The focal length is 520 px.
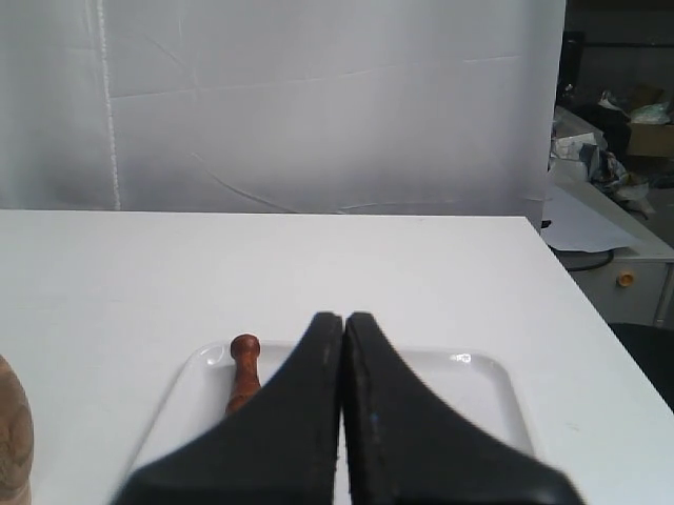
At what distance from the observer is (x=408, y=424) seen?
0.070 meters

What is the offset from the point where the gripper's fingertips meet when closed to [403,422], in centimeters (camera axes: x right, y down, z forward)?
(0.8, -0.8, -4.9)

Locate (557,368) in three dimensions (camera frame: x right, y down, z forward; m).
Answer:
(0.186, 0.115, 0.439)

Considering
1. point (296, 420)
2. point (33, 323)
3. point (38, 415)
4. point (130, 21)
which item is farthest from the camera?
point (130, 21)

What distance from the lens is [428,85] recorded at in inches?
29.27

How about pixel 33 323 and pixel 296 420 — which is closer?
pixel 296 420

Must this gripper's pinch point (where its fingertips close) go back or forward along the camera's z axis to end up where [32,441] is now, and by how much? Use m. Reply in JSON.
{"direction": "forward", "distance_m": 0.174}

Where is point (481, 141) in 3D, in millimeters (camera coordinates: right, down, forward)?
(216, -135, 774)

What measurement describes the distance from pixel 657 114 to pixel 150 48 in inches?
161.34

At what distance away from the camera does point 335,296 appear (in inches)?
21.14

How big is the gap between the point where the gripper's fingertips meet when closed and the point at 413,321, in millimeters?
387

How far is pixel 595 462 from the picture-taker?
35.1cm

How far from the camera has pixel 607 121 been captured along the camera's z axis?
3601mm

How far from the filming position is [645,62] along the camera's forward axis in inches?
150.59

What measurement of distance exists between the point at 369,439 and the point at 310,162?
74.1cm

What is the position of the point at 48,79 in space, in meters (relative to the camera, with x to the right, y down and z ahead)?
(-0.404, -0.215, 0.737)

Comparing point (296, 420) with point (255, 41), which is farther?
point (255, 41)

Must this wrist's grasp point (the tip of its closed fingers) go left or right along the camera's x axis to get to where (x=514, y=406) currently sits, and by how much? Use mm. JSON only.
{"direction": "right", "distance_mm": 132}

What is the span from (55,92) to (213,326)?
0.481 meters

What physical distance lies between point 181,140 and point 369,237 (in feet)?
1.084

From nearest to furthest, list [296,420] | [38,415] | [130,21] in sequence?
[296,420], [38,415], [130,21]

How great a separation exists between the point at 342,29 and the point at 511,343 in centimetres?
47.5

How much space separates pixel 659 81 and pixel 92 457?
14.939 ft

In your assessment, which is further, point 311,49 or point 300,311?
point 311,49

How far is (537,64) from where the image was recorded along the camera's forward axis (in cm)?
72.4

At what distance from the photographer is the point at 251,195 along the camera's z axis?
0.818 meters

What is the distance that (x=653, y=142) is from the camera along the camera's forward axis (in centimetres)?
389.8
